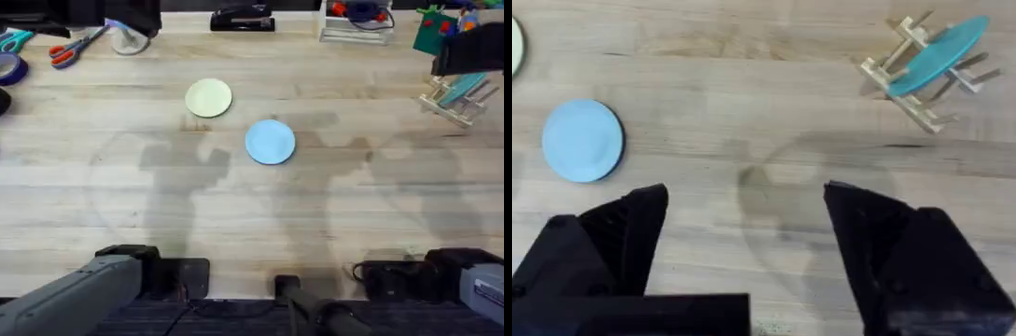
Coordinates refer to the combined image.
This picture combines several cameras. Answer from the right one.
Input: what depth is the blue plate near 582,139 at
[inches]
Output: 18.7 in.
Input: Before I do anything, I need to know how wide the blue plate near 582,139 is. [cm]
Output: 11.9 cm wide.
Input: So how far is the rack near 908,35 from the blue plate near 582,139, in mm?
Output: I'd say 450 mm.
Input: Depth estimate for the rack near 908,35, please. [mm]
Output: Roughly 433 mm.
